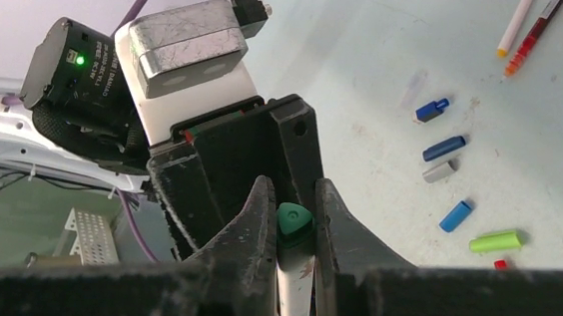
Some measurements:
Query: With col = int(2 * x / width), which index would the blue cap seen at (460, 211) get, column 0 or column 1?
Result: column 1
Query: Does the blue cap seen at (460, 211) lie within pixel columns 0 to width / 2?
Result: no
